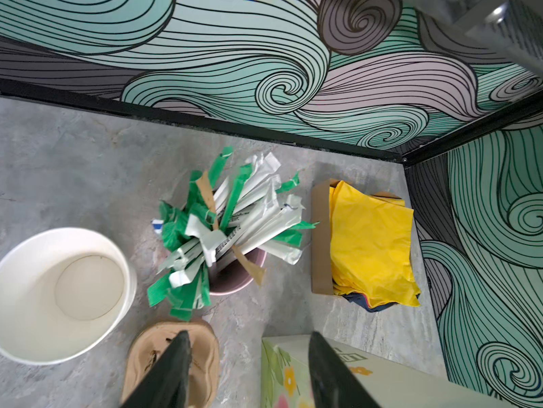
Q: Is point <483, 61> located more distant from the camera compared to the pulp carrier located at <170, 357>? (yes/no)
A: Yes.
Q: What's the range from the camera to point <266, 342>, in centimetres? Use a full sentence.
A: The estimated depth of point <266, 342> from the camera is 36.6 centimetres.
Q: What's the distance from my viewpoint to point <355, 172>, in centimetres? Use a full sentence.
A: The camera is separated from point <355, 172> by 58.3 centimetres.
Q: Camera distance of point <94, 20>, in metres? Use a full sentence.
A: Point <94, 20> has a depth from the camera of 0.267 metres.
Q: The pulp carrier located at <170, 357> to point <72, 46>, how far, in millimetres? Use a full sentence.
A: The direct distance between the pulp carrier located at <170, 357> and point <72, 46> works out to 404 millimetres.
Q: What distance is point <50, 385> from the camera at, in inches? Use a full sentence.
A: The distance from the camera to point <50, 385> is 9.7 inches.
